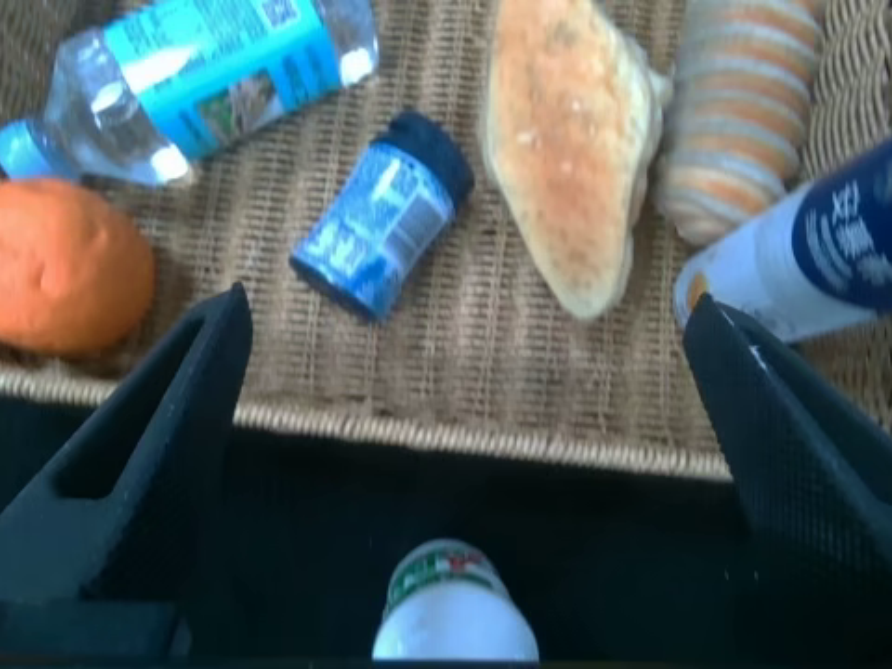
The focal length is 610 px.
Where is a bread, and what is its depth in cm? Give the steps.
Location: (578, 93)
Edge pixels: (484, 145), (647, 168)
Apparent size = √((647 − 484)² + (168 − 145)²) = 165 px
Physical size ≈ 7.0 cm
Depth = focal length × physical size ÷ apparent size = 610 × 7.0 ÷ 165 = 25.9 cm
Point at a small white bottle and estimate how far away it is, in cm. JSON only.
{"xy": [454, 619], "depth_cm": 17.1}
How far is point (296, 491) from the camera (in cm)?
28.1
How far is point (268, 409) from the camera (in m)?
0.22
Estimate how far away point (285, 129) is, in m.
0.30
